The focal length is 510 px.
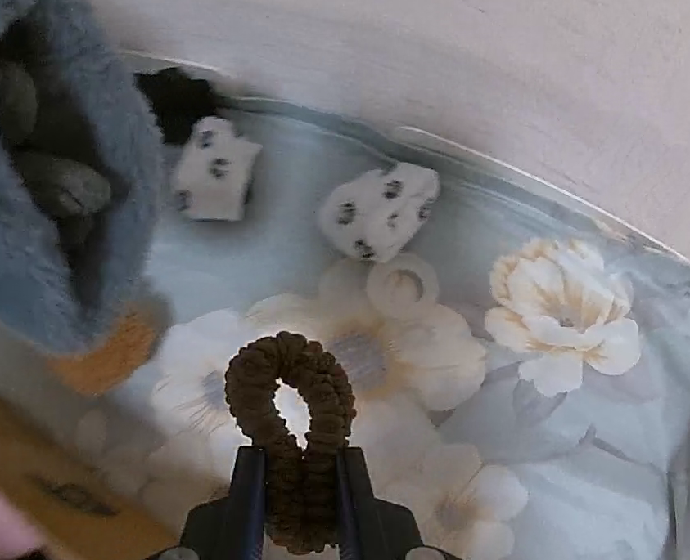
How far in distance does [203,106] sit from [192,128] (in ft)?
0.053

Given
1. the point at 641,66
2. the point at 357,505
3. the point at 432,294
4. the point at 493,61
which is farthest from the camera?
the point at 432,294

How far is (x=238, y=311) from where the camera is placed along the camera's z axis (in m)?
0.280

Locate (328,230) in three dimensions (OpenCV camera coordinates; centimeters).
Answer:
(-0.8, -2.7, 26.8)

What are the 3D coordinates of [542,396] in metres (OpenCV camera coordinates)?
(0.109, 0.061, 0.256)

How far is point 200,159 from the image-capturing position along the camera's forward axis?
0.901 feet

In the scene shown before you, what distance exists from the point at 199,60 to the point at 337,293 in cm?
17.6

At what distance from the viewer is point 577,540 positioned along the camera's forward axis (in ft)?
0.740

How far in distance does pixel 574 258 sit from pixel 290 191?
0.582 feet

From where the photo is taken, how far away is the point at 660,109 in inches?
7.09

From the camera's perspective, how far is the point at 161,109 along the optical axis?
289 millimetres

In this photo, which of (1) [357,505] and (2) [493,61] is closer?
(1) [357,505]

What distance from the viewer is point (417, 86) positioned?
9.78 inches

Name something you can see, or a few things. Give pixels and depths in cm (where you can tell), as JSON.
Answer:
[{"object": "white tape ring", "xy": [407, 288]}, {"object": "flowered blue cloth", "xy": [624, 432], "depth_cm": 24.6}, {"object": "yellow-brown pompom", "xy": [112, 355]}, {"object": "brown hair scrunchie", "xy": [290, 399]}]

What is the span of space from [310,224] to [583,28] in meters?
0.187

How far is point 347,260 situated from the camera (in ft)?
0.945

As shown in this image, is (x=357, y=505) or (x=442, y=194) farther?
(x=442, y=194)

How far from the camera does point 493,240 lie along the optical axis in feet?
0.949
